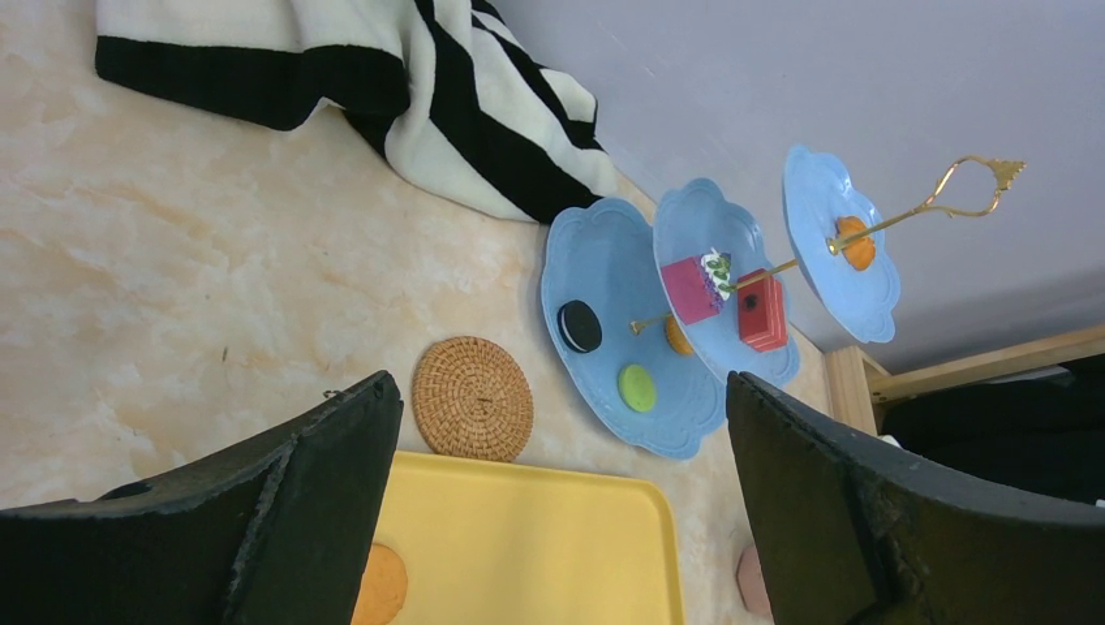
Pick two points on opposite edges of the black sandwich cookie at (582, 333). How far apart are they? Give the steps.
Real span ≈ 4.5 cm
Endpoints: (568, 304), (591, 351)
Span in the image = sqrt((591 - 568)^2 + (351 - 304)^2) = 52 px
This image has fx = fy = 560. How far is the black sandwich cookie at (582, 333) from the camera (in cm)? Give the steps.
Distance = focal length * real span / span in the image = 560 * 4.5 / 52 = 48.5 cm
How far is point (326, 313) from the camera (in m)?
0.352
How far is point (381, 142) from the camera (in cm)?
41.3
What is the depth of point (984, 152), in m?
0.600
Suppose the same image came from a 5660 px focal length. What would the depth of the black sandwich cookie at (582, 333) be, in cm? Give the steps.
Distance = focal length * real span / span in the image = 5660 * 4.5 / 52 = 489.8 cm
